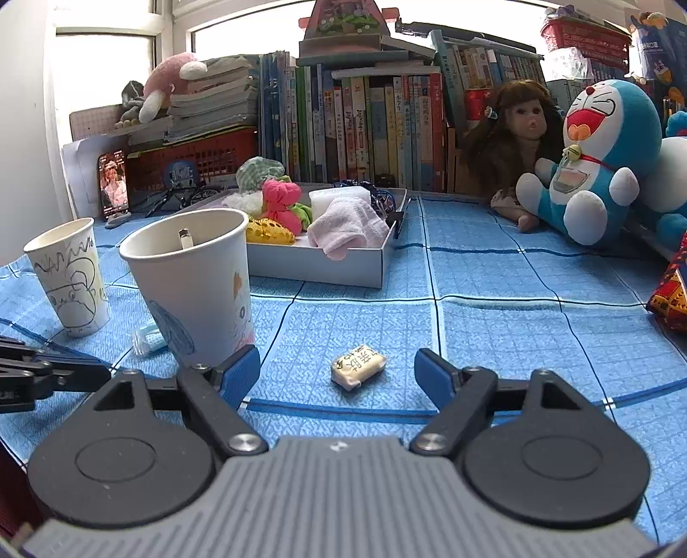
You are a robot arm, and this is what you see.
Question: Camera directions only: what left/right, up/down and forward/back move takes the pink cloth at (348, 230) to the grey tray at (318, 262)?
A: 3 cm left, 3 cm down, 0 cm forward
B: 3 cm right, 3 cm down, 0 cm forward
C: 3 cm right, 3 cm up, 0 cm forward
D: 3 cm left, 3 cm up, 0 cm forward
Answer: A: 3 cm left, 3 cm down, 0 cm forward

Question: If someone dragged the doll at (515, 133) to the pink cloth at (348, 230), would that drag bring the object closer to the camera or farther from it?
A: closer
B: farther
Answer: A: closer

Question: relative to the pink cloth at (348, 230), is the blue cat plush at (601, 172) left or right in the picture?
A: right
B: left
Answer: A: right

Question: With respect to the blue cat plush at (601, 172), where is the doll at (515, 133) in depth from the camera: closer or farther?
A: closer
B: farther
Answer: B: farther

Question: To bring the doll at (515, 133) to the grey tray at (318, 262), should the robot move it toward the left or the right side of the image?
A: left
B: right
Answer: A: left

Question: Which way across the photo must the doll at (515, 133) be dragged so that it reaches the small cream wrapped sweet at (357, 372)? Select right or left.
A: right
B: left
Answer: B: left

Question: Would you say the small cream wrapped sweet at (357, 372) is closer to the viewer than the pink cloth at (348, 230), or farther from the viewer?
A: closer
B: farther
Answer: A: closer

